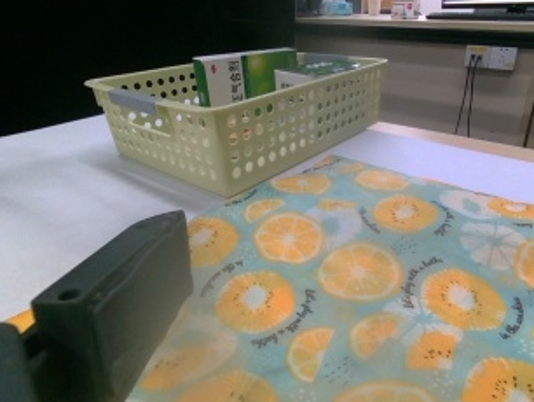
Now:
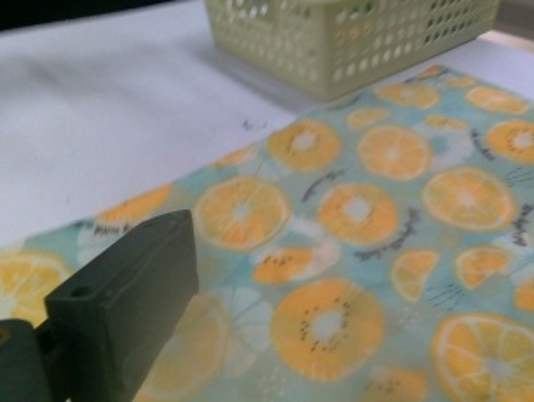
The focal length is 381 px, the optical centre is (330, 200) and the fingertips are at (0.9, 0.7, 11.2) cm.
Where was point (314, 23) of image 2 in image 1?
[209, 129]
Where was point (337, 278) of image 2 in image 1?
[233, 371]
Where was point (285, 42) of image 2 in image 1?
[184, 148]
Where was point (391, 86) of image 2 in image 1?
[288, 177]
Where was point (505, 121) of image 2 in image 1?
[388, 197]
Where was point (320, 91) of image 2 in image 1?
[222, 189]
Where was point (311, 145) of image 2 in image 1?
[209, 241]
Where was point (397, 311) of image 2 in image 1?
[292, 395]
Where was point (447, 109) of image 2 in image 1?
[338, 192]
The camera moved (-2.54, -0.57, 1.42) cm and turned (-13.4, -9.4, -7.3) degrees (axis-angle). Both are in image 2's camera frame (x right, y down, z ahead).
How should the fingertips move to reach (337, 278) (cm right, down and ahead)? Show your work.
Same point in image 1: (233, 371)
Lens distortion: small
Corrected for the turn = (233, 371) rotated by (13.4, 9.4, 7.3) degrees = (288, 261)
Shift in x = 288 - 337 = -49 px
Pixels from centre = 288 - 330 = -42 px
Depth = (focal length × move right - pixels from centre × move ahead) / shift = (381 × (-2.54) - (-42) × 1.42) / (-49) = (-967.74 - (-59.64)) / (-49) = -908.1 / (-49) = 18.5 cm
Right of the camera = (x - centre x) × depth / focal length = (337 - 330) × 18.5 / 381 = 0.3 cm
Down from the camera = (y - centre y) × depth / focal length = (278 - 200) × 18.5 / 381 = 3.8 cm
From the fingertips = (right, down, depth) - fingertips = (0.3, 3.8, 18.5) - (0.9, 0.7, 11.2) = (-0.6, 3.1, 7.3) cm
Between the fingers? no
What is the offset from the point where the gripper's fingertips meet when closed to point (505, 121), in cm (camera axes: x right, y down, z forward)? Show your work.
Same point in image 1: (388, 197)
Lens distortion: small
Corrected for the turn = (388, 197) rotated by (13.4, 9.4, 7.3) degrees = (463, 116)
Shift in x = 463 - 505 = -42 px
Pixels from centre = 463 - 330 = 133 px
Depth = (focal length × move right - pixels from centre × move ahead) / shift = (381 × (-2.54) - 133 × 1.42) / (-42) = (-967.74 - 188.86) / (-42) = -1156.6 / (-42) = 27.5 cm
Right of the camera = (x - centre x) × depth / focal length = (505 - 330) × 27.5 / 381 = 12.6 cm
Down from the camera = (y - centre y) × depth / focal length = (121 - 200) × 27.5 / 381 = -5.7 cm
From the fingertips = (right, down, depth) - fingertips = (12.6, -5.7, 27.5) - (0.9, 0.7, 11.2) = (11.7, -6.4, 16.3) cm
Between the fingers? no
